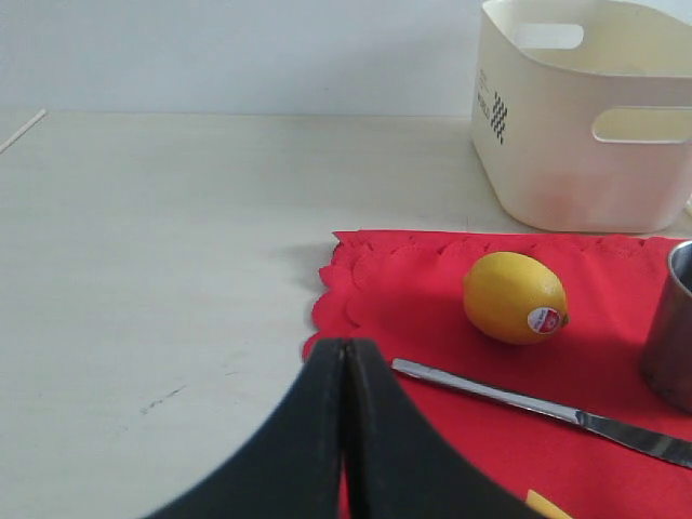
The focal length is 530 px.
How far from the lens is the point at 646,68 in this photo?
0.547 metres

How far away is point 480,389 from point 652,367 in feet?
0.337

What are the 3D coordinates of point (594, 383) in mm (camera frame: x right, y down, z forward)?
(152, 90, 327)

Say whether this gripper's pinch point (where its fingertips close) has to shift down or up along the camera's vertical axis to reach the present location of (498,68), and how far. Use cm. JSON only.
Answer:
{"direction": "up", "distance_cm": 17.6}

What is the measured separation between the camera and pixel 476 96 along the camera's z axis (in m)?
0.568

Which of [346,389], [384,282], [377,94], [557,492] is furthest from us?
[377,94]

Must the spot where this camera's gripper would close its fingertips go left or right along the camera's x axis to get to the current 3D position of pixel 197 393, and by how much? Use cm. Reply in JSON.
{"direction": "left", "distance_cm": 9.3}

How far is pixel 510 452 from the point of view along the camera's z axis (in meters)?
0.288

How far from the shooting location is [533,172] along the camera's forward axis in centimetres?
44.1

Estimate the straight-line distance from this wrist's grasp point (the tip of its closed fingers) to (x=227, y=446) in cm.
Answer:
21.2

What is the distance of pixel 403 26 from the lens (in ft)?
2.051

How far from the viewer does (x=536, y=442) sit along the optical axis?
29.3 centimetres

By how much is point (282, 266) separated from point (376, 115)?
0.325 m

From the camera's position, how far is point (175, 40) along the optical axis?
2.115 ft

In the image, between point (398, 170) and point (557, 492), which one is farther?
point (398, 170)

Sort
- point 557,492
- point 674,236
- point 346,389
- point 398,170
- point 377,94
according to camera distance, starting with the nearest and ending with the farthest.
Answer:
point 346,389
point 557,492
point 674,236
point 398,170
point 377,94

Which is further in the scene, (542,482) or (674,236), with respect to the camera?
(674,236)

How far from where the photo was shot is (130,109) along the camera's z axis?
2.277ft

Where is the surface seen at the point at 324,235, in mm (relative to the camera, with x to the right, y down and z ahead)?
(-17, 0, 467)

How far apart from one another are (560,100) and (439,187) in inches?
6.53

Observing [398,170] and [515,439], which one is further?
[398,170]

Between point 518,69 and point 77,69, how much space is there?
1.763 feet

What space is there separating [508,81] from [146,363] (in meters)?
0.351

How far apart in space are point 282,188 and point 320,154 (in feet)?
0.281

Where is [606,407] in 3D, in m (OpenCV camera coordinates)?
(0.152, 0.100, 0.313)

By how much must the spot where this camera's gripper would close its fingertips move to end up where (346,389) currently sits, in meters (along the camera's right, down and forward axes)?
(-0.001, -0.004, -0.024)

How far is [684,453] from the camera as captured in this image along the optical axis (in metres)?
0.282
